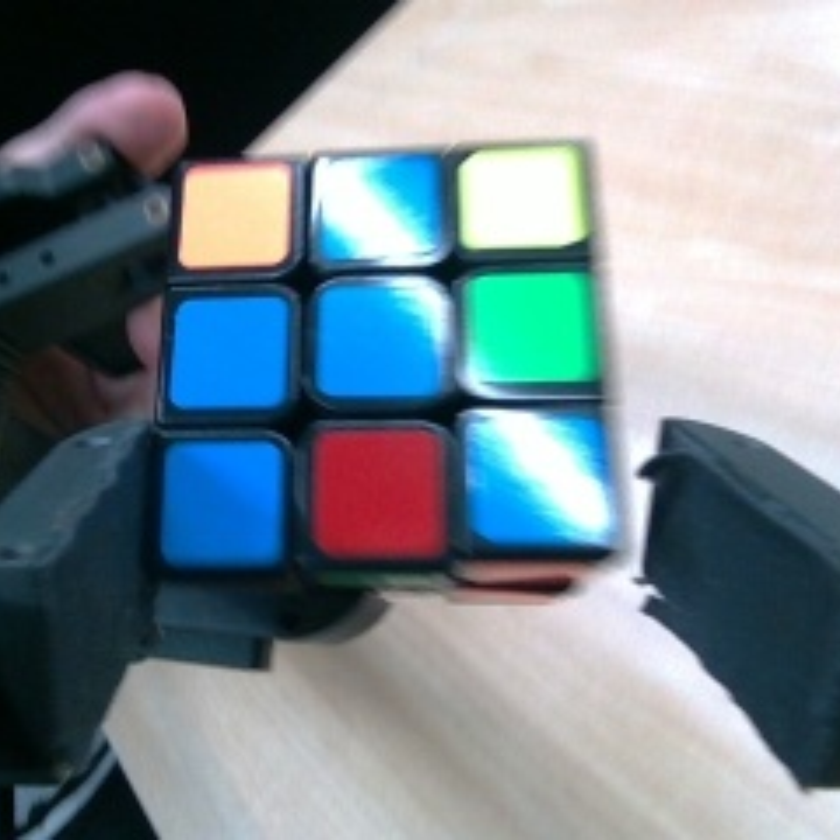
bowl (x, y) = Not in view.
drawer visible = No.
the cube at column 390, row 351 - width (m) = 0.061
